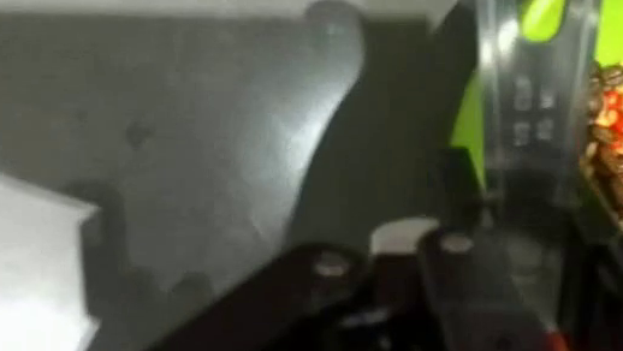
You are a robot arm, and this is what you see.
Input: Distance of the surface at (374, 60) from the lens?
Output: ~31cm
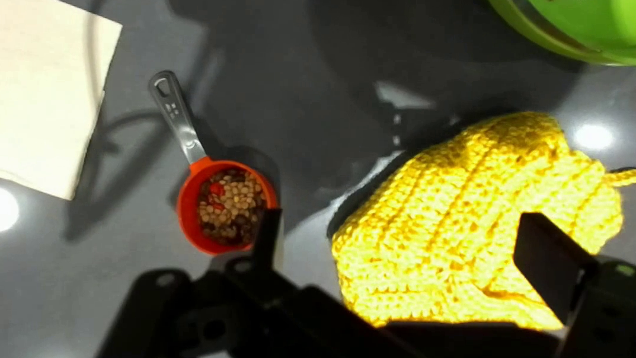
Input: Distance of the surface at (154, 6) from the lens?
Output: ~30cm
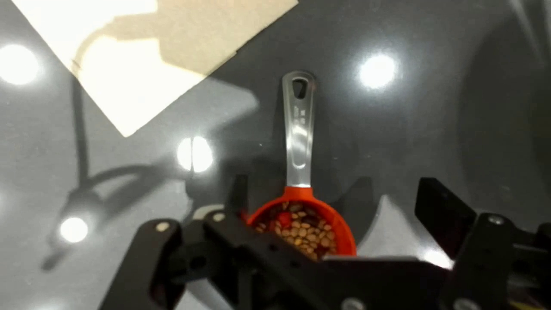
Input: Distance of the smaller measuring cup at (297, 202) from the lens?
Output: ~18cm
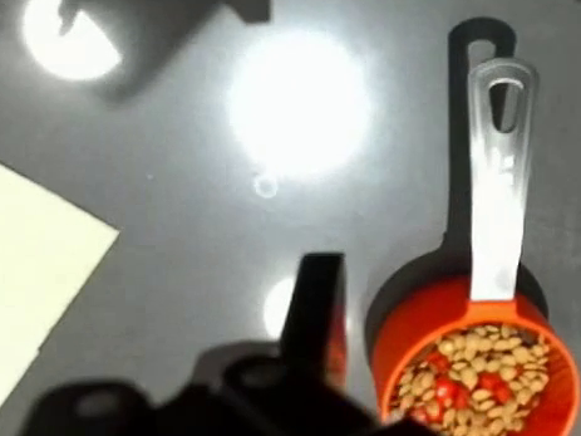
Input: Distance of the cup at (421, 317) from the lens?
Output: ~28cm
